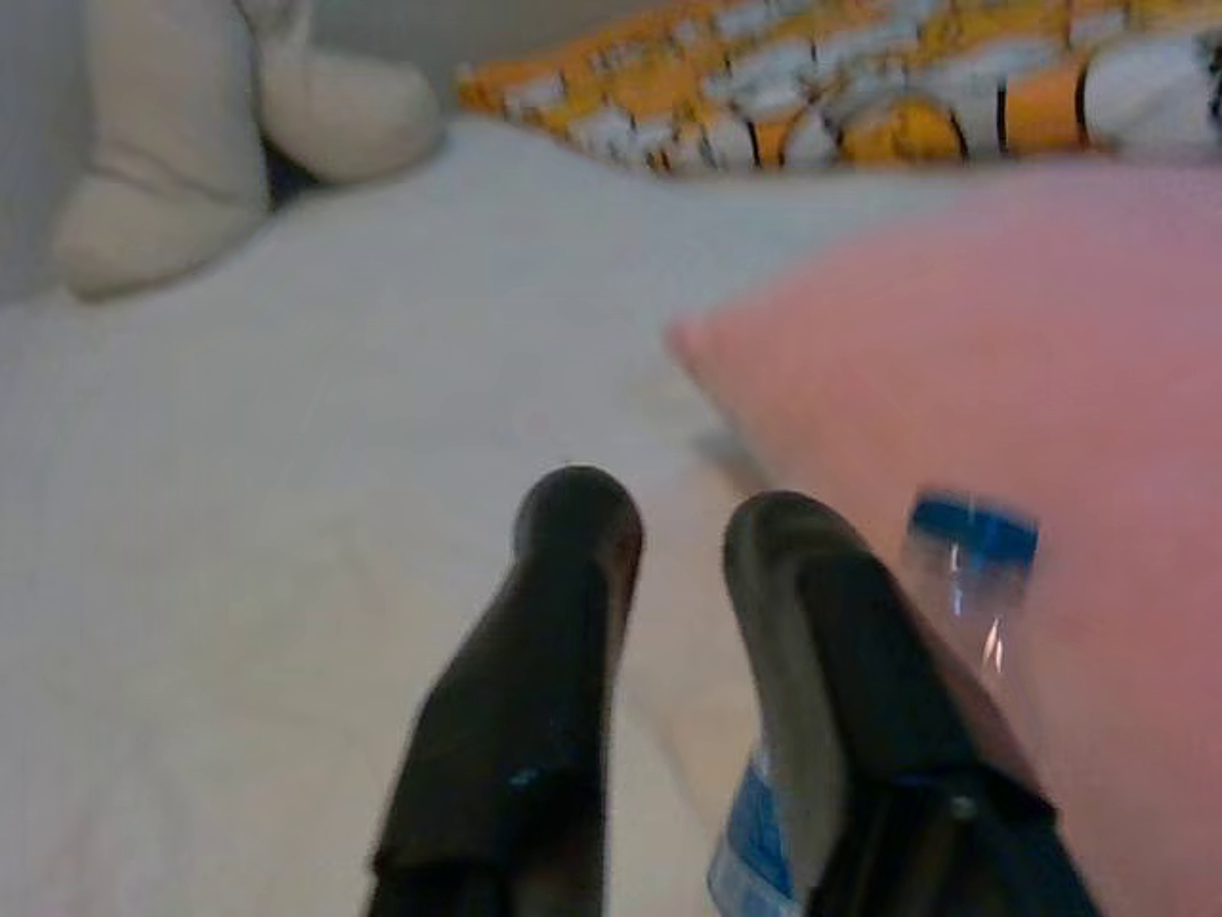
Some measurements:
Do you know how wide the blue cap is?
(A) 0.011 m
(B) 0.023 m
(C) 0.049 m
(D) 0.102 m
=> (A)
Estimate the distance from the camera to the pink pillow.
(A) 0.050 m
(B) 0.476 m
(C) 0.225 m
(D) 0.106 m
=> (C)
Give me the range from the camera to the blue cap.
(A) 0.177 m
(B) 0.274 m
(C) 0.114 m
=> (A)
